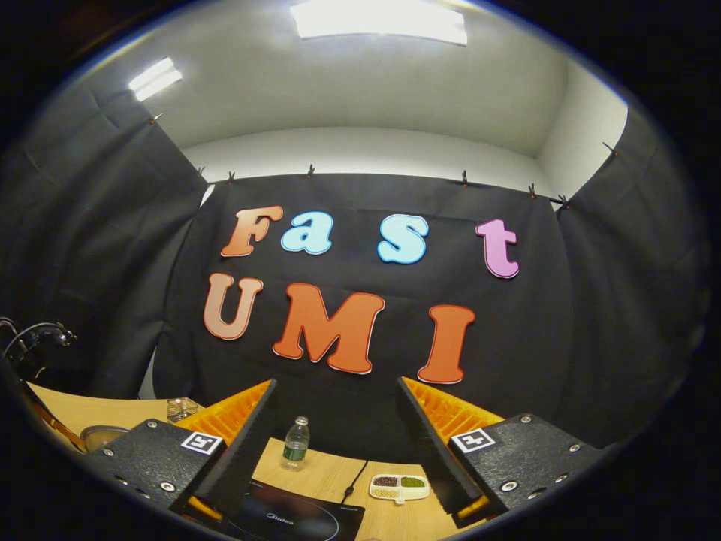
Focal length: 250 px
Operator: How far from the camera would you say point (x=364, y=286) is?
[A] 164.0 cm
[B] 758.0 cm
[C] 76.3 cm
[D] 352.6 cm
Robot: C
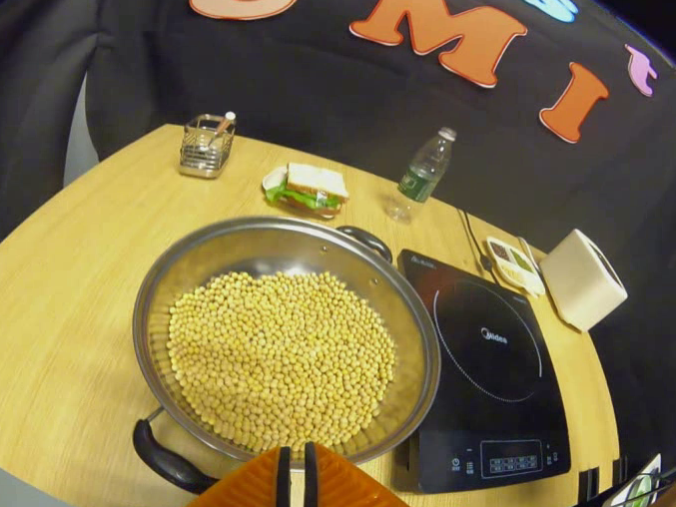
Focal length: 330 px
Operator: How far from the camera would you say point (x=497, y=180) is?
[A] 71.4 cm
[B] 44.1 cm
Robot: A
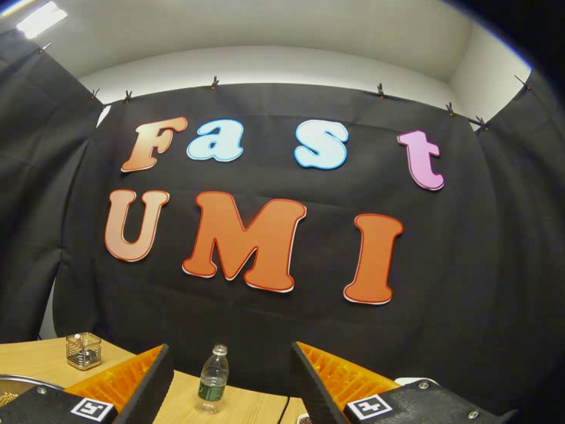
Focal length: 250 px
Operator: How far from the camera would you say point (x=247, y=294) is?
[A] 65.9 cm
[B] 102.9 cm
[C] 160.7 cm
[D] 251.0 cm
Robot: A
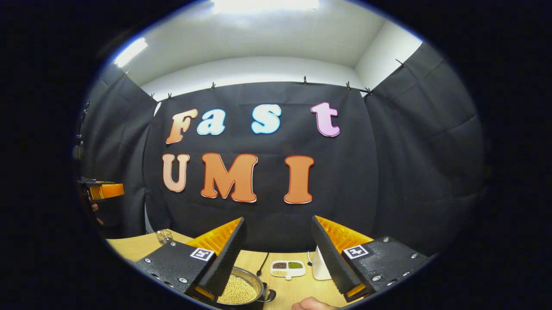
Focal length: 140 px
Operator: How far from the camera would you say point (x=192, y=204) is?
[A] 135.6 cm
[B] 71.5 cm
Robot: B
